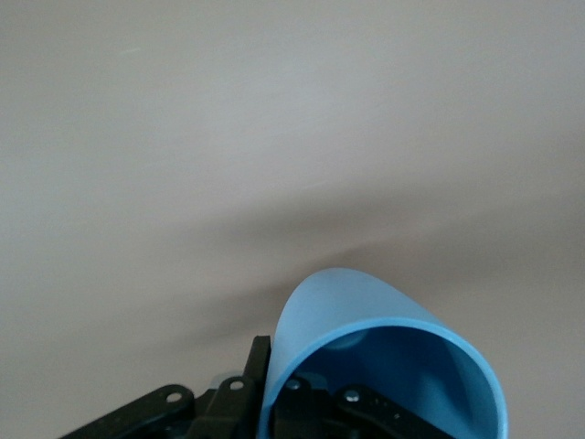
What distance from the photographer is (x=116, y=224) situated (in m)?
0.28

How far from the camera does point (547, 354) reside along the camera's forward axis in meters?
0.31

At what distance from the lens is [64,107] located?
0.27 metres

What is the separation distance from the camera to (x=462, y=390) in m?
0.14

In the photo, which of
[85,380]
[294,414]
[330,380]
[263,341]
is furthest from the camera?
[85,380]

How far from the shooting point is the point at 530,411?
1.038ft

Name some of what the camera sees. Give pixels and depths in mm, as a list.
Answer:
- cup (366, 310): 127 mm

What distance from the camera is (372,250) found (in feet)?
0.94

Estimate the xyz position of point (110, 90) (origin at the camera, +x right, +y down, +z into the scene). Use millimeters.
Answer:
(-139, -100, 263)

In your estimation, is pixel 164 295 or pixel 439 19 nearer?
pixel 439 19

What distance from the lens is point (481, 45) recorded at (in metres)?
0.26

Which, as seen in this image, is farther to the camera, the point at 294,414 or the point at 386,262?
the point at 386,262

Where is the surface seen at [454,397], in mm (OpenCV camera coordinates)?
(67, 73, 148)

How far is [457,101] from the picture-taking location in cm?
26.5

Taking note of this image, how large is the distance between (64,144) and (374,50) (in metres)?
0.24

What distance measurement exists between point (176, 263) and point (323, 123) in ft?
0.53

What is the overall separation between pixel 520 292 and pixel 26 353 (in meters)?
0.43

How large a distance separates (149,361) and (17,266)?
134 millimetres
